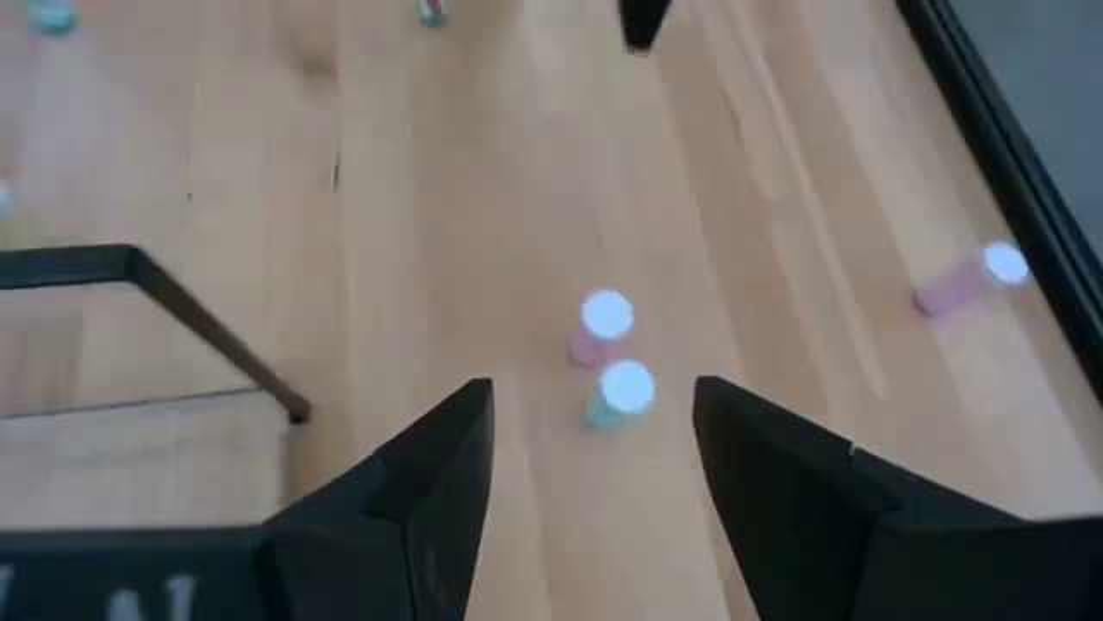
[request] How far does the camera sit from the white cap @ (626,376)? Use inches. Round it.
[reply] The white cap @ (626,376) sits about 11 in away.
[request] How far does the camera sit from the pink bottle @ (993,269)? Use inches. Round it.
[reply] The pink bottle @ (993,269) sits about 13 in away.
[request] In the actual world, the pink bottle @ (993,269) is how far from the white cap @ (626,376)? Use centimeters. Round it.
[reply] Just about 23 cm.
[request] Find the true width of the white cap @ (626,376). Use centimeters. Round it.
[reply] Around 3 cm, I'd say.
